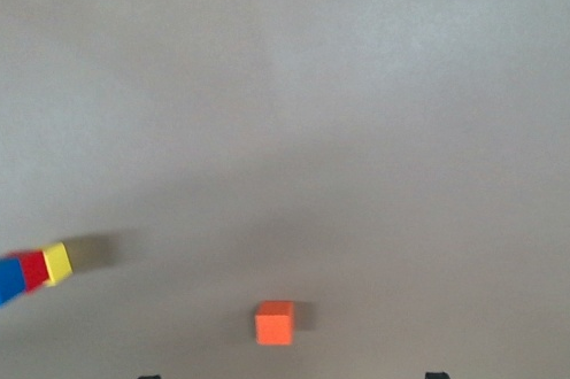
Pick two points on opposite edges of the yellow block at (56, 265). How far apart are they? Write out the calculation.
Physical size: about 5.9 cm
Opposite edges: (54, 244), (59, 282)
Apparent size = sqrt((59 - 54)^2 + (282 - 244)^2) = 38 px
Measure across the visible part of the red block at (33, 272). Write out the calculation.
Physical size: about 5.2 cm
Opposite edges: (23, 252), (40, 285)
Apparent size = sqrt((40 - 23)^2 + (285 - 252)^2) = 37 px
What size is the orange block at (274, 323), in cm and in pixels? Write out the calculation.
Physical size: about 6.5 cm
Opposite edges: (274, 301), (274, 343)
Apparent size = 343 - 301 = 42 px
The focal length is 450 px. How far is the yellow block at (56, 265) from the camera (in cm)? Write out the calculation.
Depth = focal length * physical size / apparent size = 450 * 5.9 / 38 = 69.9 cm
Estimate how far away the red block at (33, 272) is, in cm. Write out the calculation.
Depth = focal length * physical size / apparent size = 450 * 5.2 / 37 = 63.2 cm
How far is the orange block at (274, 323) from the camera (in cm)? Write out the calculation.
Depth = focal length * physical size / apparent size = 450 * 6.5 / 42 = 69.6 cm
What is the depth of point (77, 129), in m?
0.652
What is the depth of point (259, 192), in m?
0.666
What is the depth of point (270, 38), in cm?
60.4
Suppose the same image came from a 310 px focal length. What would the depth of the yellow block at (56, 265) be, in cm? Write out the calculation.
Depth = focal length * physical size / apparent size = 310 * 5.9 / 38 = 48.1 cm
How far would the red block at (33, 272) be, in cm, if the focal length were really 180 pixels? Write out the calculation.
Depth = focal length * physical size / apparent size = 180 * 5.2 / 37 = 25.3 cm
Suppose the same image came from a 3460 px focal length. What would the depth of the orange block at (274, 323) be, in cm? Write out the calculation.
Depth = focal length * physical size / apparent size = 3460 * 6.5 / 42 = 535.5 cm
